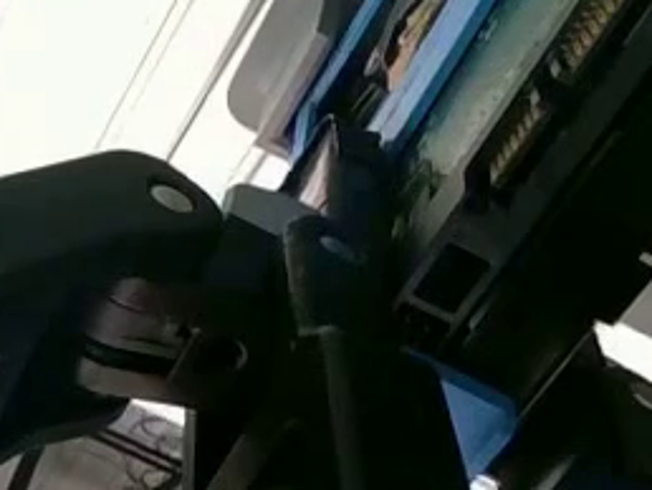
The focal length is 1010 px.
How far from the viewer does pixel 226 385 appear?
4.30 inches

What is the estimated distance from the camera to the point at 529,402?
119mm

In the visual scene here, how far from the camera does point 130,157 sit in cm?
11.3

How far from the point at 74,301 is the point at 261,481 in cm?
2.6

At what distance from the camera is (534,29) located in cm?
11.6

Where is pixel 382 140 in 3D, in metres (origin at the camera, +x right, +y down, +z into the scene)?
(0.008, -0.015, 0.149)

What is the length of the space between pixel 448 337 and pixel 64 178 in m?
0.046

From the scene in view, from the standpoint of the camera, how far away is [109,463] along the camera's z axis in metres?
1.470

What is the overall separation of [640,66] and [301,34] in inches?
6.67

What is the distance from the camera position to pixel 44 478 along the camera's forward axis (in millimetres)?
1488

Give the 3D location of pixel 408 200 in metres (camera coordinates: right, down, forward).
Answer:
(0.011, -0.006, 0.129)

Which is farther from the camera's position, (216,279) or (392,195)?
(392,195)

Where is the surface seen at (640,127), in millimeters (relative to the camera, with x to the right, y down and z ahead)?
(32, -12, 102)

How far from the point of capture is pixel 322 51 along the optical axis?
250 millimetres

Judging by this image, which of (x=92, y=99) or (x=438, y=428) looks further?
(x=92, y=99)

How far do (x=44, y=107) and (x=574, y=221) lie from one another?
21.8cm

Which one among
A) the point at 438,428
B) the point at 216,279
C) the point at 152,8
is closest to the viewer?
the point at 438,428

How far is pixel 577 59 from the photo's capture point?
106 millimetres

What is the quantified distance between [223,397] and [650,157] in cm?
5.2

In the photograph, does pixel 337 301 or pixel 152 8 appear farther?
pixel 152 8

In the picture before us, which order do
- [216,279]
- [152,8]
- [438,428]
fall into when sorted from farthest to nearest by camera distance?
[152,8] > [216,279] > [438,428]

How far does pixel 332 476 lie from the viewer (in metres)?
0.080
